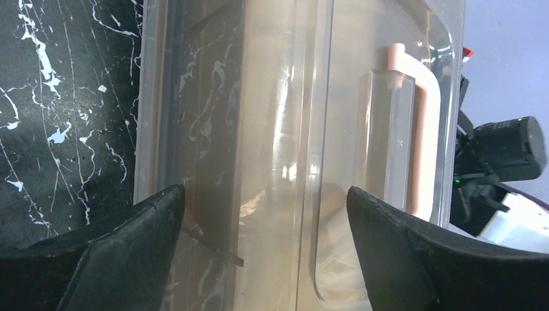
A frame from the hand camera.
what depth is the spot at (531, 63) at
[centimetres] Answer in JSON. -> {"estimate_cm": 51.1}
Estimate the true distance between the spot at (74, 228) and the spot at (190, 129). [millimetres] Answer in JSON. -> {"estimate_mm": 176}
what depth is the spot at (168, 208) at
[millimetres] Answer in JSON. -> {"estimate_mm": 123}
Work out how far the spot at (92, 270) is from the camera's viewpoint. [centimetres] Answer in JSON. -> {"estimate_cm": 7.1}
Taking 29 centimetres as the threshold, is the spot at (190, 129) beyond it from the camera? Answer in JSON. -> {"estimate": false}
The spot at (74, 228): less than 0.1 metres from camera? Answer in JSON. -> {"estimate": false}
